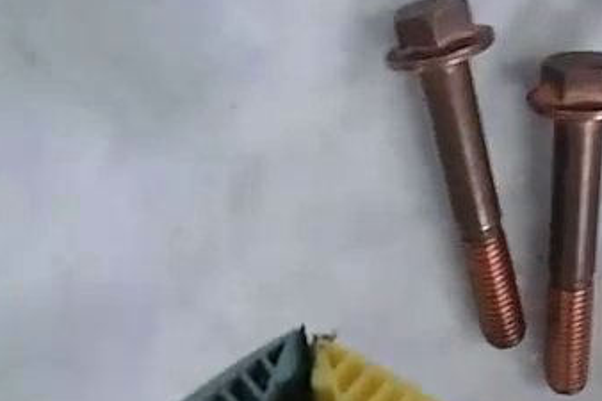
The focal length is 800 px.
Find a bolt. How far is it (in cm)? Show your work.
Location: (577, 212)
Opposite edges: (582, 52), (582, 387)
Apparent size = 387 − 52 = 335 px
Real size ≈ 7.5 cm
Distance = focal length × real size ÷ apparent size = 800 × 7.5 ÷ 335 = 17.9 cm
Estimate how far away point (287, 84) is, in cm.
16.4
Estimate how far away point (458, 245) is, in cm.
17.6
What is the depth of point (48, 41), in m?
0.158
